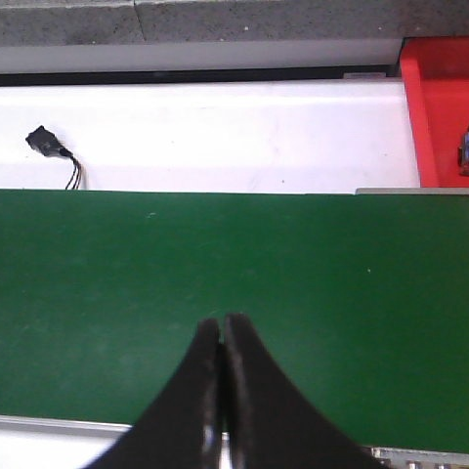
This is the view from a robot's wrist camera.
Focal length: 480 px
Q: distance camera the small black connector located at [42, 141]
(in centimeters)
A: 42.7 cm
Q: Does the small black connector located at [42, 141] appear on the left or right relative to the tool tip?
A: left
